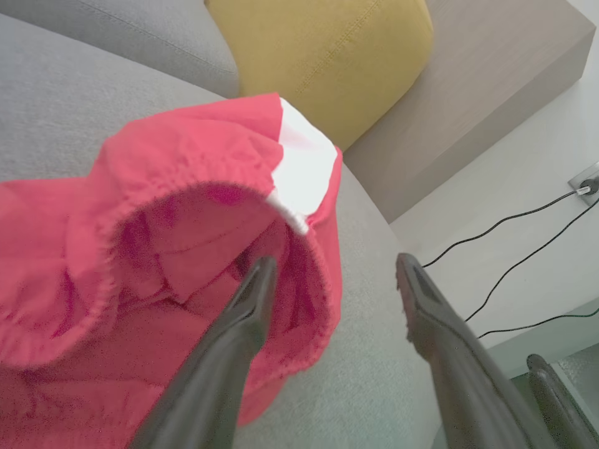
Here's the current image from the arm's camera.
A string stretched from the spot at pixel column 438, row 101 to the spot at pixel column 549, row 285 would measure 526 mm.
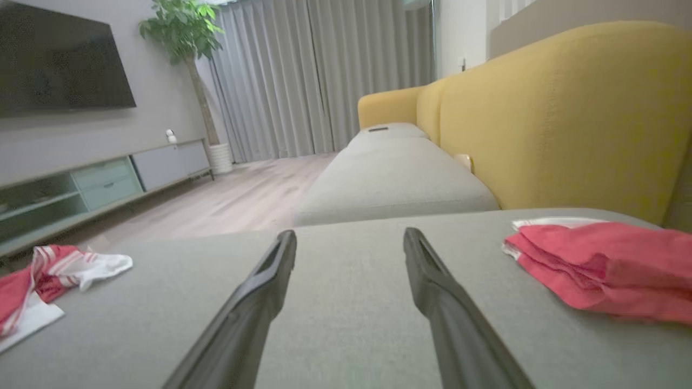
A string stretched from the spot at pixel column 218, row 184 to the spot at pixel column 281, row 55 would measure 2005 mm.
